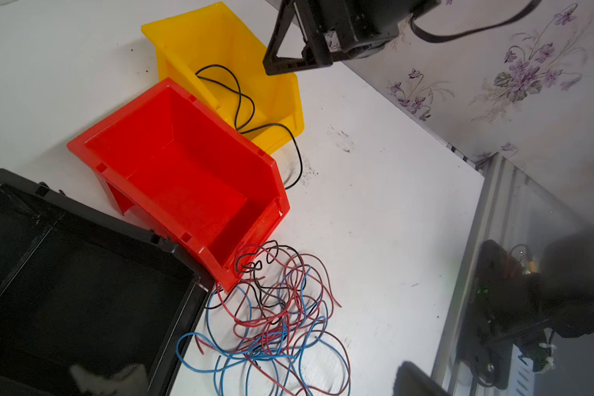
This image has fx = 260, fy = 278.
Estimate how far the empty red plastic bin at <186, 192> sits to the left or right of the gripper tips. Give it in cm.
left by 10.0 centimetres
How far from the tips of my gripper is the empty black plastic bin at <25, 272> (cm)?
26.5 centimetres
By how much should the gripper move forward to bring its tips level with the empty red plastic bin at <186, 192> (cm)?
23.1 centimetres
